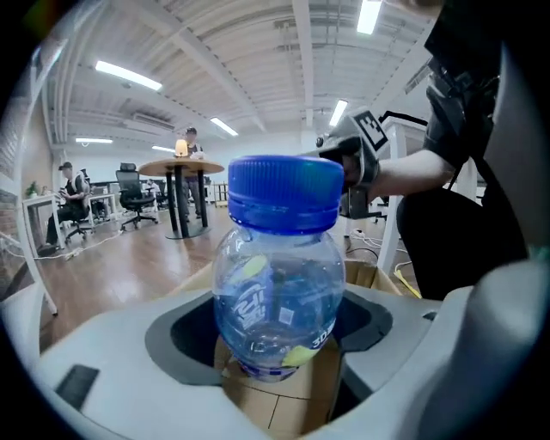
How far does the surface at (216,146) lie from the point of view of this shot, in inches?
Its depth is about 170.6 inches.
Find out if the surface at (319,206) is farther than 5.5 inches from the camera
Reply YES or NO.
NO.
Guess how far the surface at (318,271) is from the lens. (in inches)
The depth is 2.8 inches.
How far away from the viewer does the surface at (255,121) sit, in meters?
The camera is 3.466 meters from the surface at (255,121).
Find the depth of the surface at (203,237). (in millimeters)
I'd estimate 1208 millimeters.
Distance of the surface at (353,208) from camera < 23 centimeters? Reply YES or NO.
YES.
